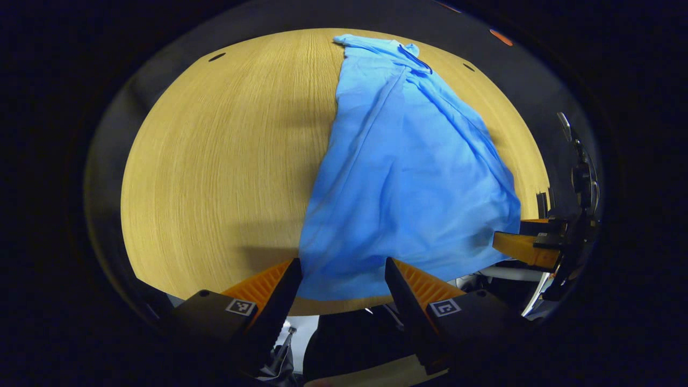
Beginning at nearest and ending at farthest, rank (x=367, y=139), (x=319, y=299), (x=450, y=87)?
(x=319, y=299)
(x=367, y=139)
(x=450, y=87)

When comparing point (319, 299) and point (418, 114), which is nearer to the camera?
point (319, 299)

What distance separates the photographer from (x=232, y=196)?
6.22 inches

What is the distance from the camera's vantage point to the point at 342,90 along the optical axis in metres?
0.19

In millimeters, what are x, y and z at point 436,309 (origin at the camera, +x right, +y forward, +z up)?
(47, 60, -65)

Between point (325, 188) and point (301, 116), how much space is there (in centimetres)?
10.8

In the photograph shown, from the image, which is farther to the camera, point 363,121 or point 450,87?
point 450,87

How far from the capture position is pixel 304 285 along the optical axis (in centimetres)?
14.8

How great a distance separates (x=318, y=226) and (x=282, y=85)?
0.756 ft

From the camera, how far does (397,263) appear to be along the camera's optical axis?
13.2 centimetres

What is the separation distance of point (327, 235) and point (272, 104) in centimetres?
20.1

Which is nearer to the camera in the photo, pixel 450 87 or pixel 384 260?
pixel 384 260

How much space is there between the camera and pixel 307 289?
0.482 feet

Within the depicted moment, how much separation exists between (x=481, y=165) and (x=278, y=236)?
286 millimetres

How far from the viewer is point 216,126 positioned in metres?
0.17

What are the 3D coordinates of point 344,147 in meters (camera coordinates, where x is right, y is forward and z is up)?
(0.000, 0.174, 0.061)

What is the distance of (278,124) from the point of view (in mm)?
178

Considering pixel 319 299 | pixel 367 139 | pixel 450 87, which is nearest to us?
pixel 319 299

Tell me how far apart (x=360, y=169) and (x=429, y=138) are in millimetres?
110

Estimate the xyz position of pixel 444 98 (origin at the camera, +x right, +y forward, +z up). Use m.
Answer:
(0.167, 0.204, 0.188)

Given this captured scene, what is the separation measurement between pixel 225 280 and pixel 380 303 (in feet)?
0.59

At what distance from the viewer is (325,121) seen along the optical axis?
7.29 inches

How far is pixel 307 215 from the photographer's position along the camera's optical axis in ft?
0.54
